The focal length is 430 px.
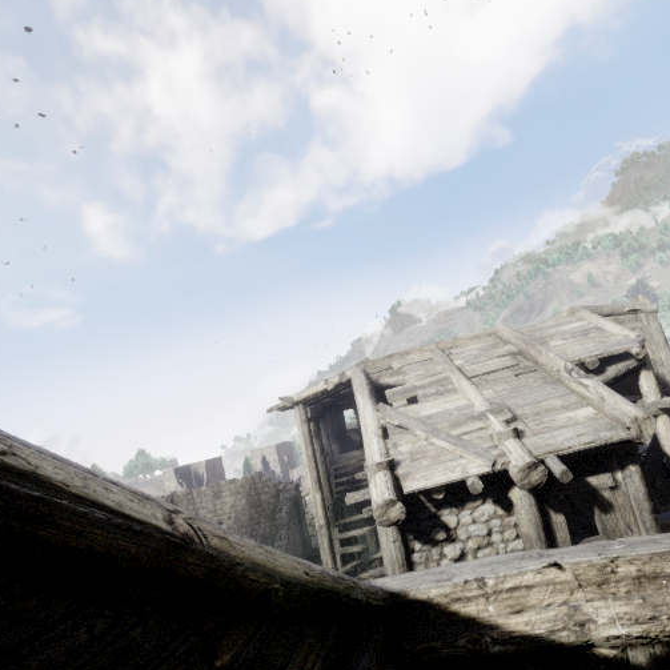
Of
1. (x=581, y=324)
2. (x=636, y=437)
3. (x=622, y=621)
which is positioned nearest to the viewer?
(x=622, y=621)

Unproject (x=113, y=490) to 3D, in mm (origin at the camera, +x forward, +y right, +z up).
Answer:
(1447, -747, -536)

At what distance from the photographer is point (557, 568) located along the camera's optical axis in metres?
3.74

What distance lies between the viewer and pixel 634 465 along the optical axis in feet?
25.3

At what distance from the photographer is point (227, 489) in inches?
1276

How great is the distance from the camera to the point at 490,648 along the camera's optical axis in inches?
147

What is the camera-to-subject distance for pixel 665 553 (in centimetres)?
356

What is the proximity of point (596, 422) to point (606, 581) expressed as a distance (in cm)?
482

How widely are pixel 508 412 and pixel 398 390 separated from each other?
324 centimetres

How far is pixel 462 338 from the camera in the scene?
42.8 feet

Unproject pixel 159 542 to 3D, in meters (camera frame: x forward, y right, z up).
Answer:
(1.54, -0.64, -0.77)

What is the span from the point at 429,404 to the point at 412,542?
3416 millimetres

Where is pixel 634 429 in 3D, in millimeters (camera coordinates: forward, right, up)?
(7263, 5363, -1710)

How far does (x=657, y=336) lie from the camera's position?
1270 centimetres

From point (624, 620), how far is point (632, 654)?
45 cm

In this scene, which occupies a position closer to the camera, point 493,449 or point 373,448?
point 493,449

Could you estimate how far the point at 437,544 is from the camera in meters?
7.68

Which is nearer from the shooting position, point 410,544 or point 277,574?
point 277,574

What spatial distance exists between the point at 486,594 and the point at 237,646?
9.48 feet

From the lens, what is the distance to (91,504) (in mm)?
1335

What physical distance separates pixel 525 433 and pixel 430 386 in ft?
10.5

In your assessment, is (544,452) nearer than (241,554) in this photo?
No

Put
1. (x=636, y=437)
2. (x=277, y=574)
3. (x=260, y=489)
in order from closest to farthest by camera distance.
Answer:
(x=277, y=574) → (x=636, y=437) → (x=260, y=489)
